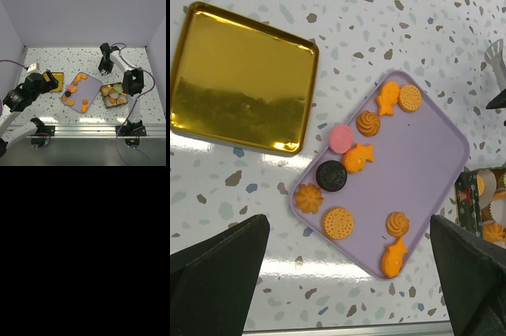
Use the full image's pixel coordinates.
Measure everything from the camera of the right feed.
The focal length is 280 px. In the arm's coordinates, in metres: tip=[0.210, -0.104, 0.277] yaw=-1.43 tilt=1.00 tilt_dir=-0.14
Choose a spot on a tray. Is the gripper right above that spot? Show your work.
Tray: pixel (430, 154)
Where the gripper would land: (278, 209)
Gap right in the picture ~ 0.261 m
Gap up in the picture ~ 0.095 m
Picture right, in the arm's axes = (cos(yaw), sin(yaw)) = (cos(-1.43), sin(-1.43)) = (0.140, -0.990)
Picture up, in the arm's axes = (-sin(yaw), cos(yaw)) = (0.990, 0.140)
Move = gap right * picture right + gap up * picture up = 0.261 * (0.140, -0.990) + 0.095 * (0.990, 0.140) = (0.131, -0.245) m
New position = tip + move = (0.210, -0.104) + (0.131, -0.245) = (0.341, -0.349) m
Distance to move = sqrt(0.131**2 + (-0.245)**2) = 0.278 m
Lined up (within 0.02 m)? 0.278 >= 0.02, so no
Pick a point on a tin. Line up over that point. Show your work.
Tin: pixel (463, 201)
Where the gripper would land: (278, 209)
Gap right in the picture ~ 0.320 m
Gap up in the picture ~ 0.012 m
Picture right, in the arm's axes = (cos(yaw), sin(yaw)) = (cos(-1.43), sin(-1.43)) = (0.140, -0.990)
Picture up, in the arm's axes = (-sin(yaw), cos(yaw)) = (0.990, 0.140)
Move = gap right * picture right + gap up * picture up = 0.320 * (0.140, -0.990) + 0.012 * (0.990, 0.140) = (0.057, -0.315) m
New position = tip + move = (0.210, -0.104) + (0.057, -0.315) = (0.267, -0.419) m
Distance to move = sqrt(0.057**2 + (-0.315)**2) = 0.320 m
Lined up to begin with (within 0.02 m)? 0.320 >= 0.02, so no
